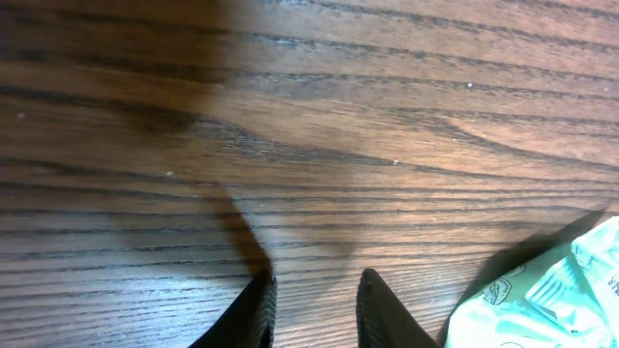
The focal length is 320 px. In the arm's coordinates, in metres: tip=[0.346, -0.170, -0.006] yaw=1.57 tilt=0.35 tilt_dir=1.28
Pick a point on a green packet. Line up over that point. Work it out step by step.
Green packet: pixel (546, 307)
Where the gripper would land: (301, 270)
Gap right in the image ~ 0.097 m
Gap up in the image ~ -0.033 m
Image right, in the arm's axes = (cos(yaw), sin(yaw)) = (cos(1.57), sin(1.57)) = (0.001, 1.000)
Image up, in the arm's axes = (-sin(yaw), cos(yaw)) = (-1.000, 0.001)
Move = gap right * image right + gap up * image up = 0.097 * (0.001, 1.000) + (-0.033) * (-1.000, 0.001) = (0.033, 0.097) m
New position = tip + move = (0.346, -0.170) + (0.033, 0.097) = (0.379, -0.073) m
Distance to move = sqrt(0.033**2 + 0.097**2) = 0.102 m
Lined up before the move (within 0.02 m)? 0.102 >= 0.02, so no
